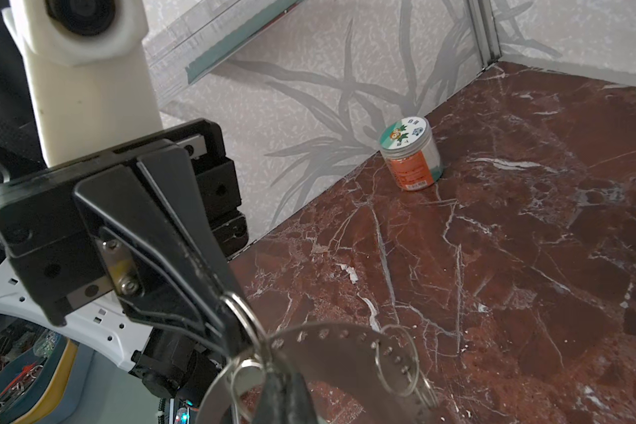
Input: Check the length of the small jar seen at (406, 144).
Output: Approx. 11.3 cm
